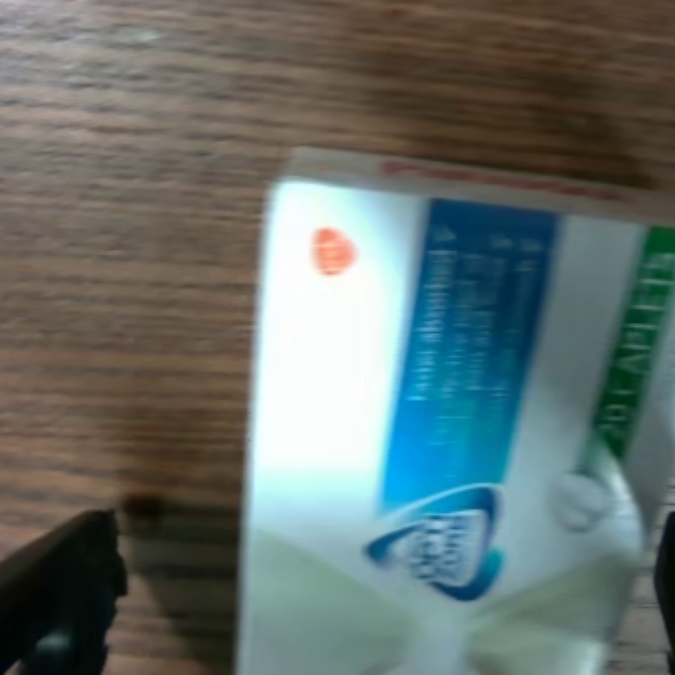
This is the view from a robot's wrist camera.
What depth would a depth sensor at the camera report for the white toothpaste box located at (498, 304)? -> 6.8cm.
Q: in the tool frame, how should the end effector translate to align with the white toothpaste box? -> Right: 1.2cm and up: 4.3cm.
